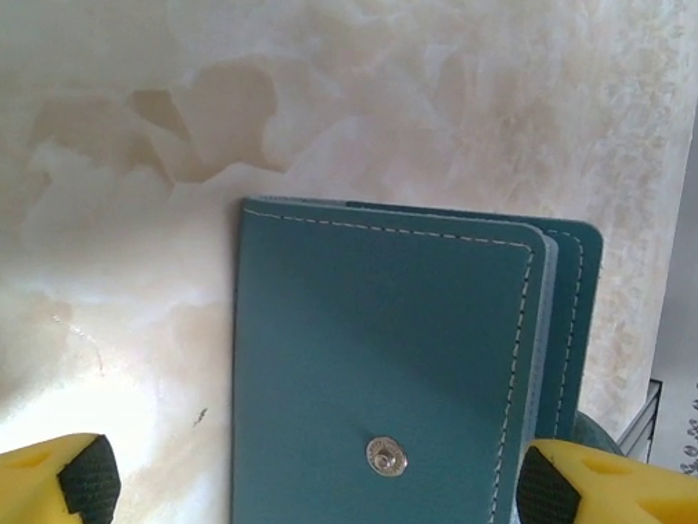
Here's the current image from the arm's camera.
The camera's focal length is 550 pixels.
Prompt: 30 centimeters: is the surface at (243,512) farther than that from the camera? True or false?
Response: false

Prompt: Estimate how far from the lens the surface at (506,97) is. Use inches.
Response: 9.3 inches

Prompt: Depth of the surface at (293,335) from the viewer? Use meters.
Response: 0.126 meters

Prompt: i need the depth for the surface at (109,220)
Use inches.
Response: 4.3 inches

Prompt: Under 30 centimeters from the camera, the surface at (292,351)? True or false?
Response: true

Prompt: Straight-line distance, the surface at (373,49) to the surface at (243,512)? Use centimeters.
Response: 13.7 centimeters

